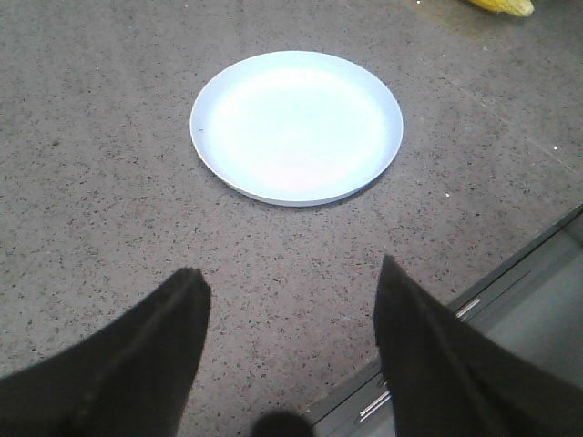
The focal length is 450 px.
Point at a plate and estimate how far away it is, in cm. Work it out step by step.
Location: (296, 127)
Endpoints: (190, 128), (402, 128)
Size in pixels = 402 - 190 = 212 px
Physical size ≈ 18.2 cm
Depth = focal length * physical size / size in pixels = 450 * 18.2 / 212 = 38.6 cm
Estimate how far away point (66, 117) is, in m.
0.41
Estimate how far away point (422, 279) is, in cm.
32.0
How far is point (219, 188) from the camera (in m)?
0.37
